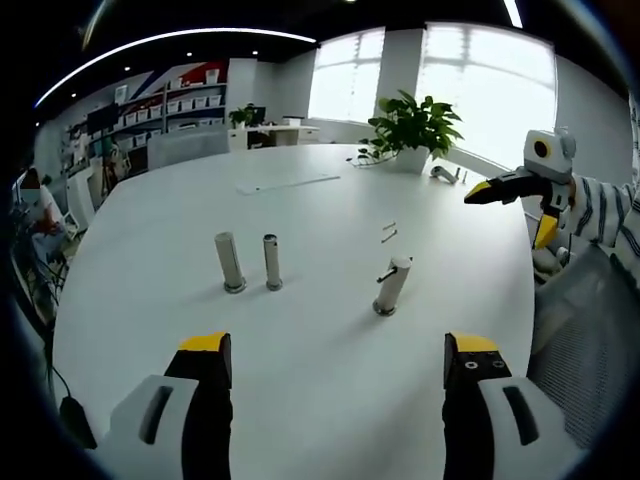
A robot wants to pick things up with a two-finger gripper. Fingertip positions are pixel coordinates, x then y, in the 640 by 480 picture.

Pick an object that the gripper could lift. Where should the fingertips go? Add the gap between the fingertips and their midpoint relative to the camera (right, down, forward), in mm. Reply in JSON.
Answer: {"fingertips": [[257, 278], [285, 250]], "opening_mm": 51, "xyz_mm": [-62, 19, 207]}

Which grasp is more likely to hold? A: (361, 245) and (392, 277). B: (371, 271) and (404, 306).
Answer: B

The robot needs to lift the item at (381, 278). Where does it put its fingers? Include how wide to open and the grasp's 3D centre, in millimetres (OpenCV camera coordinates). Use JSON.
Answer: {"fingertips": [[375, 268], [409, 305]], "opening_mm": 55, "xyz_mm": [56, 40, 196]}

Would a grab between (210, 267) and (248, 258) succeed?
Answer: Yes

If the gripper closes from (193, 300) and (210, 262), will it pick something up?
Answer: No

